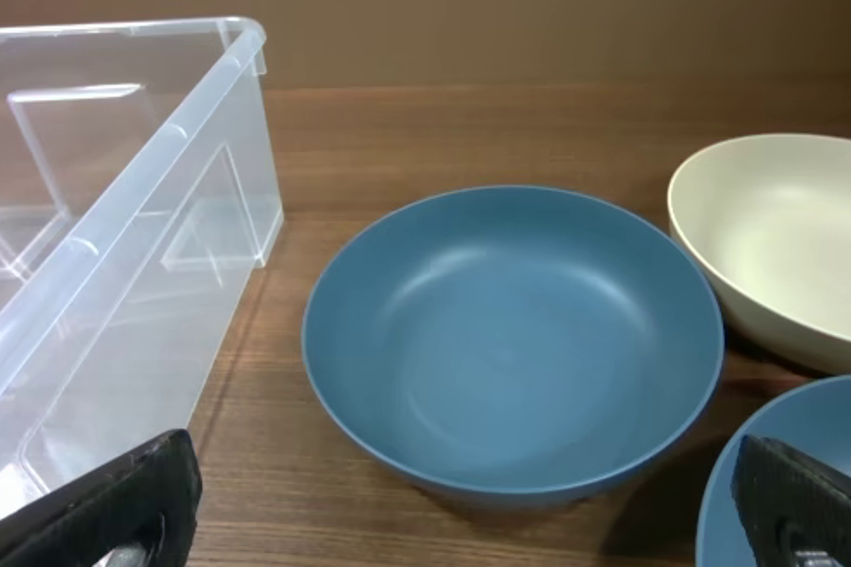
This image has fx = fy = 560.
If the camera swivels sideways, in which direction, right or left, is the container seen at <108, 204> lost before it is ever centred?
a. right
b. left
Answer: a.
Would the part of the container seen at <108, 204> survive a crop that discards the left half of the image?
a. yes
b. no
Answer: b.
